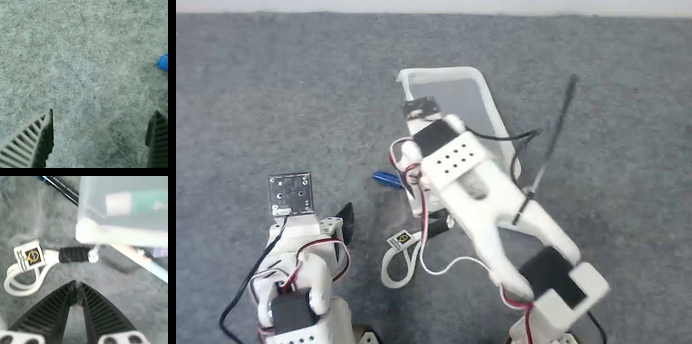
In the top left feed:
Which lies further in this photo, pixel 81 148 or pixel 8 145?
pixel 81 148

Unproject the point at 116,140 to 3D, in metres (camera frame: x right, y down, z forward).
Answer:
(0.023, 0.039, 0.169)

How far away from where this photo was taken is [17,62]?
197mm

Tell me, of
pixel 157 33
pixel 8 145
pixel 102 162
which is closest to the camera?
pixel 8 145

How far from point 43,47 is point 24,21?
0.034m

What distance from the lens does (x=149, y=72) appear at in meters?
0.186

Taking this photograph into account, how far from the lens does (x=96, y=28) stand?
7.98 inches

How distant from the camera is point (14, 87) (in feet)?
0.617

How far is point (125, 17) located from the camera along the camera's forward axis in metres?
0.205

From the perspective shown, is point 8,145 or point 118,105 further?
point 118,105

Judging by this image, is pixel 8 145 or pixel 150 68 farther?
pixel 150 68

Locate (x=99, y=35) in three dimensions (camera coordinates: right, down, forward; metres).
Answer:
(0.013, -0.040, 0.200)

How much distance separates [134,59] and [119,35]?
25 mm

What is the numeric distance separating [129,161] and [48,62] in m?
0.097

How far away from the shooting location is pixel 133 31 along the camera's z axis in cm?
20.0

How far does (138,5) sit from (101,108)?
9.7 centimetres

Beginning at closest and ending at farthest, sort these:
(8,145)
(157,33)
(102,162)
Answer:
(8,145) < (102,162) < (157,33)

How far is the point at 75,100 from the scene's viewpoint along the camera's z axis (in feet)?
0.592

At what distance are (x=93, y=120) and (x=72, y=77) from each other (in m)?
0.038

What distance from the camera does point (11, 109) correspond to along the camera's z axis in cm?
18.2

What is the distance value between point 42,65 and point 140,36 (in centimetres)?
8.4

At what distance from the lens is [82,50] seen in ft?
0.641

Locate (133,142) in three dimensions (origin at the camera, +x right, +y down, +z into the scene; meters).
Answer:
(0.034, 0.041, 0.167)
